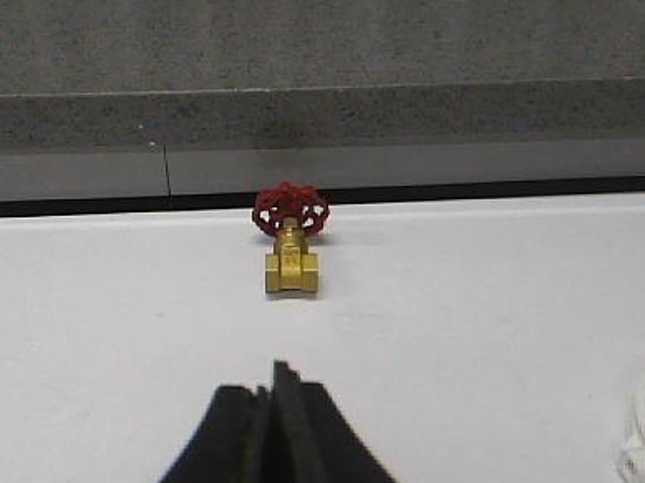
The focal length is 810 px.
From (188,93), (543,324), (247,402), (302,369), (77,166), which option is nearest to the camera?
(247,402)

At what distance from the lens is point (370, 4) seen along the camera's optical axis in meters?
0.663

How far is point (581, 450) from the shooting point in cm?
42.6

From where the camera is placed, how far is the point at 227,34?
61.2cm

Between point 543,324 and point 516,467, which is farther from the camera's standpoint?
point 543,324

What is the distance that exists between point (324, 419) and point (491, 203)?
513 millimetres

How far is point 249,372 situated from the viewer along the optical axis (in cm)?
46.5

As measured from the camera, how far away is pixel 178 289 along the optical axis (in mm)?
525

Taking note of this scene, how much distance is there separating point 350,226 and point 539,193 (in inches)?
5.92

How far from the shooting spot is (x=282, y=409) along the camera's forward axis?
0.114 m

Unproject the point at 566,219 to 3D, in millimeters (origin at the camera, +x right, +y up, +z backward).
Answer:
(171, 15, -590)

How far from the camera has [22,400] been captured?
0.443m

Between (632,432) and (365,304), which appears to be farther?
(365,304)

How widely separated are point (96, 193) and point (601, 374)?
1.197ft

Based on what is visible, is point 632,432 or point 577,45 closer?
point 632,432

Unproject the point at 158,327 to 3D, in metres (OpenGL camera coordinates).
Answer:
(-0.101, -0.053, -0.494)

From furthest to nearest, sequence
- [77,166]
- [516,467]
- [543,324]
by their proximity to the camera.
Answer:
1. [77,166]
2. [543,324]
3. [516,467]

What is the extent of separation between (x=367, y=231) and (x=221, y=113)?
0.431 feet

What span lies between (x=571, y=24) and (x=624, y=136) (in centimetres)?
9.4

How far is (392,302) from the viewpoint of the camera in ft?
1.698

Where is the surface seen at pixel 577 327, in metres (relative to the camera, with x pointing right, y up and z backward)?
(0.152, -0.052, -0.501)

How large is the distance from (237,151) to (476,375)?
23.7 cm

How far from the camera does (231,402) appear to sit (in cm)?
11.8
